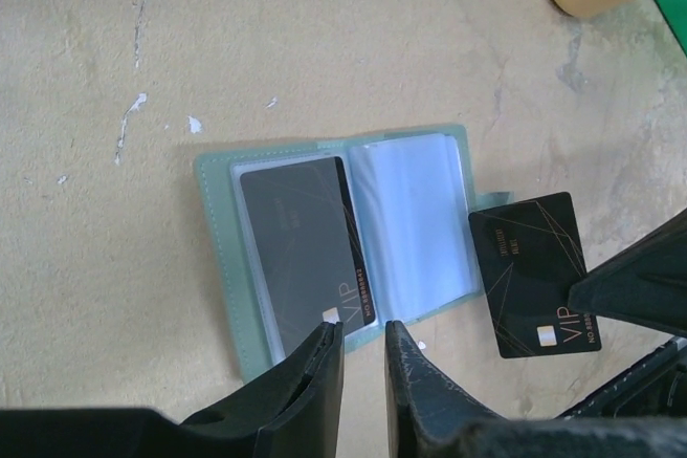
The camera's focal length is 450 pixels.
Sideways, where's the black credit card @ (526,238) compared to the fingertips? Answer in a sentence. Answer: The side offset from the fingertips to the black credit card @ (526,238) works out to 8.1 centimetres right.
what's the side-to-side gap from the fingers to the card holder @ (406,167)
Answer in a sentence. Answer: To be in line with the card holder @ (406,167), the fingertips should slide 1.8 centimetres right.
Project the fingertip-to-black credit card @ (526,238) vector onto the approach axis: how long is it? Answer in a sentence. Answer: The fingertips would come level with the black credit card @ (526,238) after a forward move of 8.5 centimetres.
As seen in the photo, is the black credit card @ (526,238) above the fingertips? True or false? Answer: True.
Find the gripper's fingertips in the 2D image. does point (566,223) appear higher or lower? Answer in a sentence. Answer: Point (566,223) is higher in the 2D image.
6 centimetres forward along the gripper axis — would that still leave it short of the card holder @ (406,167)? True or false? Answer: True
